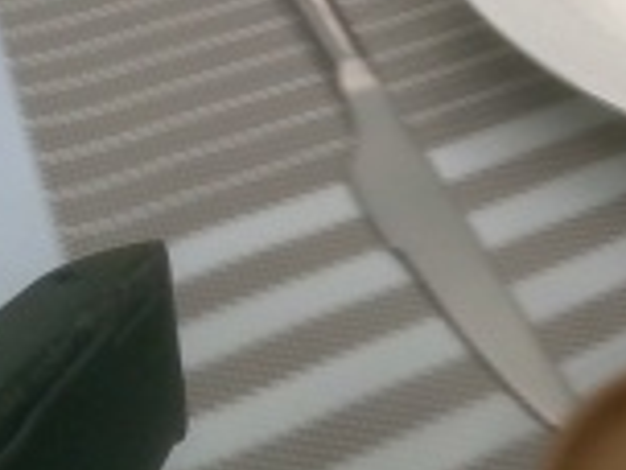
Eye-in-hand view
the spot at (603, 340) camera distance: 19.3 centimeters
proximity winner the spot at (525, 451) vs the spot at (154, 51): the spot at (525, 451)
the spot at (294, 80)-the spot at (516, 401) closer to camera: the spot at (516, 401)
